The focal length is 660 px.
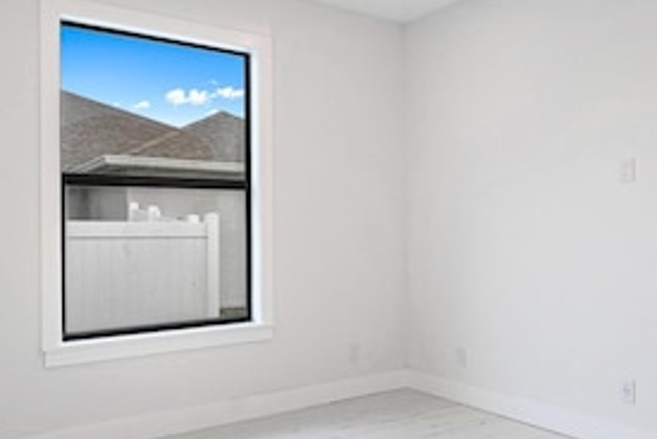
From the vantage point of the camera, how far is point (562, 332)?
371 centimetres

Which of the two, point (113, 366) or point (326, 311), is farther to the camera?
point (326, 311)

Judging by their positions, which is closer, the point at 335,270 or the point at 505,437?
the point at 505,437

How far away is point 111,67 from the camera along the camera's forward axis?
12.9 feet

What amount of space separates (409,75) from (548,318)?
2.08 meters

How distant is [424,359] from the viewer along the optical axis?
472 cm

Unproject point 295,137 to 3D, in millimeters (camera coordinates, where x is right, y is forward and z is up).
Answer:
(-205, 4373, 540)

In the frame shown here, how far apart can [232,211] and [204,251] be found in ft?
1.05

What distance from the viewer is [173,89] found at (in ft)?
13.6

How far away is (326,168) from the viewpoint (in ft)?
14.8

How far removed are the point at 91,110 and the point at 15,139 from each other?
0.54m

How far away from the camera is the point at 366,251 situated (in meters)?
4.68

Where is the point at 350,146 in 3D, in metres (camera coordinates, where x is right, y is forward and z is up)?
(0.17, 4.62, 0.51)

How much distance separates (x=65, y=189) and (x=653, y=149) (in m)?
3.14

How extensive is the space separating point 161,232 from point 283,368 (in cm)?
116

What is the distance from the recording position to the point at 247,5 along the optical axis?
419 cm

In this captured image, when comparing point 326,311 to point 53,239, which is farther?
point 326,311

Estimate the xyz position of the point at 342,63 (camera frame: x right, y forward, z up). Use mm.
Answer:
(115, 4599, 1084)

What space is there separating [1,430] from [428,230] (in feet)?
9.38

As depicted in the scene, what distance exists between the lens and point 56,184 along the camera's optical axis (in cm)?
353

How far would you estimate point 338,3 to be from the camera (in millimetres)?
4524
